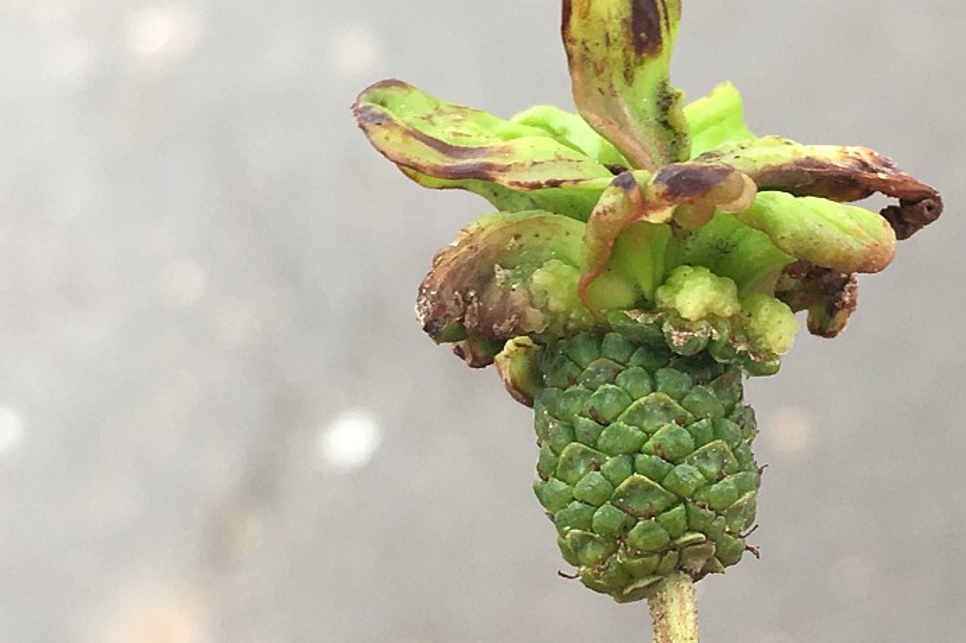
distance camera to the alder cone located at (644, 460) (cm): 11
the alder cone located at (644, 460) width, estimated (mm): 13
